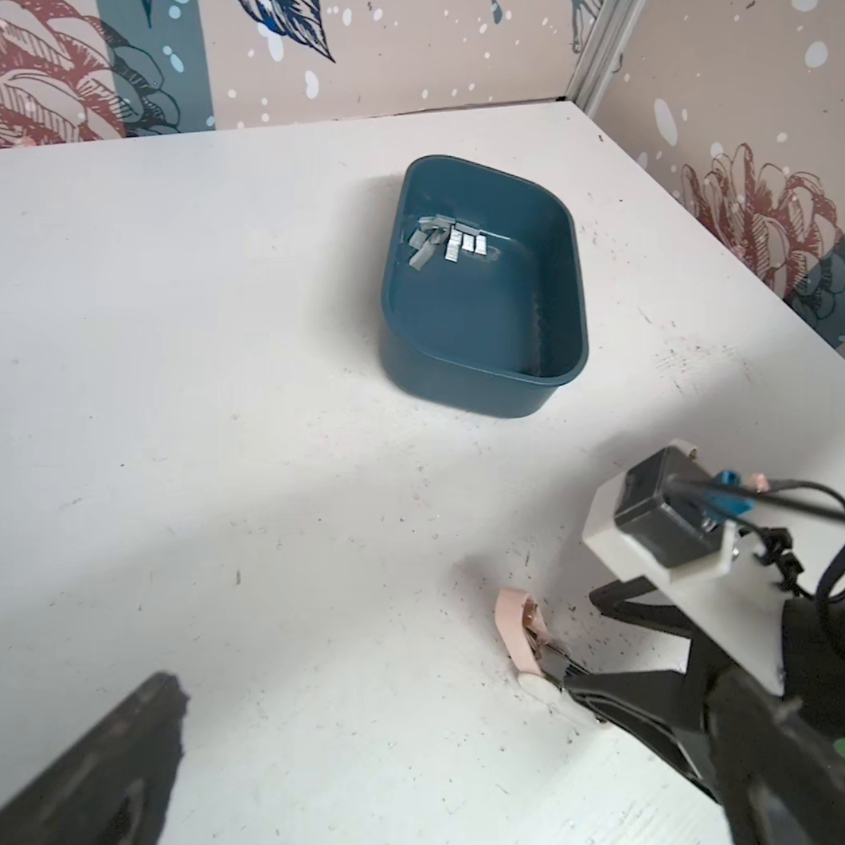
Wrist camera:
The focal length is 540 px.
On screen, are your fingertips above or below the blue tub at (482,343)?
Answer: below
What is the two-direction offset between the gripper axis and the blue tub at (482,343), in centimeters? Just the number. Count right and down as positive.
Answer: [3.9, 9.1]
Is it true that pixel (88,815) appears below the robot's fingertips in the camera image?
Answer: yes
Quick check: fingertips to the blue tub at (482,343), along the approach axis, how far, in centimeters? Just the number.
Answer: 38.0
